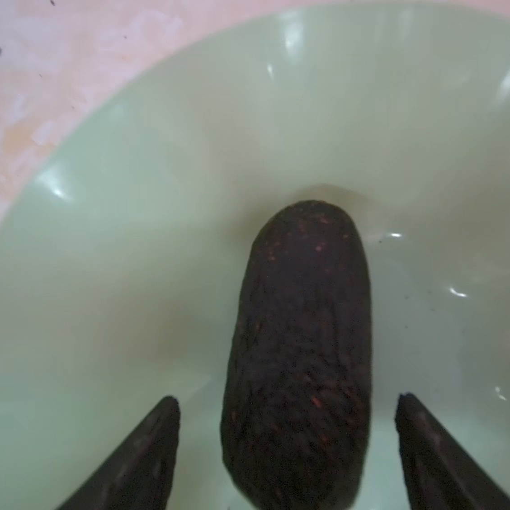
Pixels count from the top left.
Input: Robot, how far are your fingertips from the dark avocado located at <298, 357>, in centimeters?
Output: 2.0cm.
